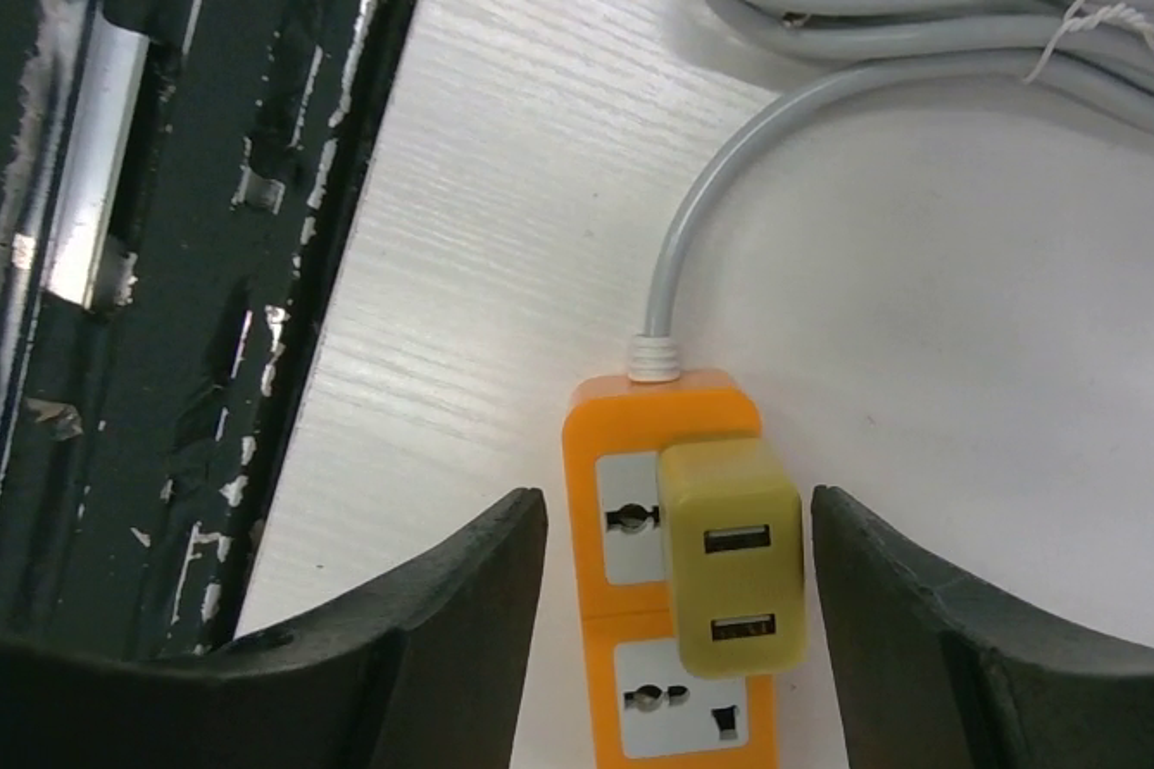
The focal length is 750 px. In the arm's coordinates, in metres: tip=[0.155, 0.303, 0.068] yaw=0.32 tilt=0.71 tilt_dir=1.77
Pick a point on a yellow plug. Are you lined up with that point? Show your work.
Yellow plug: pixel (730, 495)
Where the gripper would land, going straight down: (674, 500)
Offset right in the picture ≈ 0.010 m
Offset up in the picture ≈ 0.004 m
Picture right, in the arm's axes = (cos(yaw), sin(yaw)) = (cos(0.32), sin(0.32)) = (0.949, 0.315)
Picture up, in the arm's axes = (-sin(yaw), cos(yaw)) = (-0.315, 0.949)
Move = offset right * picture right + offset up * picture up = 0.010 * (0.949, 0.315) + 0.004 * (-0.315, 0.949) = (0.008, 0.007) m
Target = tip + move = (0.155, 0.303) + (0.008, 0.007) = (0.163, 0.310) m
Distance to move = sqrt(0.008^2 + 0.007^2) = 0.011 m
Lined up (within 0.02 m)? 0.011 < 0.02, so yes
